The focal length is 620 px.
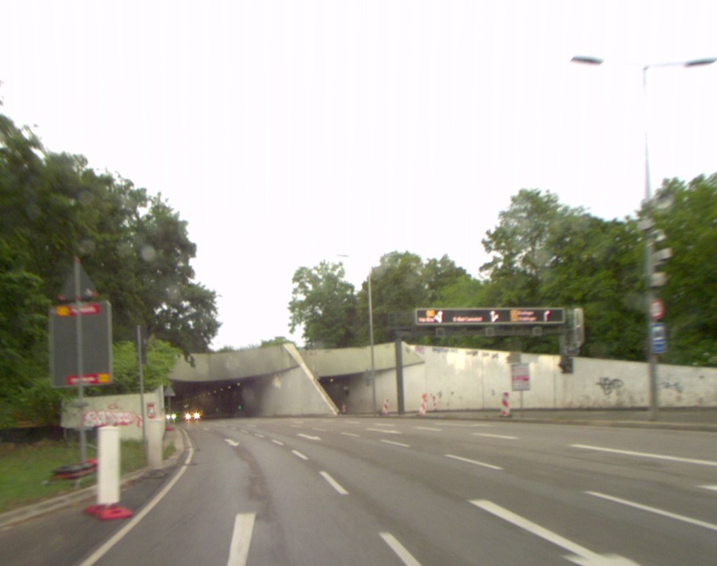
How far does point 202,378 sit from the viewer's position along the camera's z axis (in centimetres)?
7641

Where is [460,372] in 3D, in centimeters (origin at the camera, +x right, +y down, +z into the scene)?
(865, 834, 5823)

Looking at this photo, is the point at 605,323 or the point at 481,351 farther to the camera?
the point at 481,351

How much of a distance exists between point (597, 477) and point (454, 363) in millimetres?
49145

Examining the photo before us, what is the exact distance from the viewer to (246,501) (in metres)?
8.92

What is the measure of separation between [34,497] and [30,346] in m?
18.7

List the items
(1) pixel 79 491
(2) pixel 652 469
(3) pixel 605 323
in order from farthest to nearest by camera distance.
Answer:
(3) pixel 605 323
(2) pixel 652 469
(1) pixel 79 491

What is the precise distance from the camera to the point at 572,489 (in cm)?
931

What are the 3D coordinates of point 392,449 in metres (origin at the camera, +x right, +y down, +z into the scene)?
(0.80, 4.38, 16.11)

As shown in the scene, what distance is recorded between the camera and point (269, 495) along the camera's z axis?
31.5 ft

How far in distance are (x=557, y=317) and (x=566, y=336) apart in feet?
6.13

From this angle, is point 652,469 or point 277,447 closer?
point 652,469

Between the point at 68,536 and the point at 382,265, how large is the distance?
71.5 metres

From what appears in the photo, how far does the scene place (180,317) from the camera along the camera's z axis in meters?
65.2

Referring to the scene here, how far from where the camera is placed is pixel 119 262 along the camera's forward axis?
34.7 m

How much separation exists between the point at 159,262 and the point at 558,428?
3119 centimetres

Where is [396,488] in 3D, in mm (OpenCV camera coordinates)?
(563, 3323, 9825)

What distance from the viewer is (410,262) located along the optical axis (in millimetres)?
76776

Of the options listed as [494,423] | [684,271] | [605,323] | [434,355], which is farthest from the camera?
[434,355]

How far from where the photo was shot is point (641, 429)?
18.7 m

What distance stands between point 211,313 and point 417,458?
5170 cm

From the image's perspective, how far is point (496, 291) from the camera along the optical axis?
57.7 metres

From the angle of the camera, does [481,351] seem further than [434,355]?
No
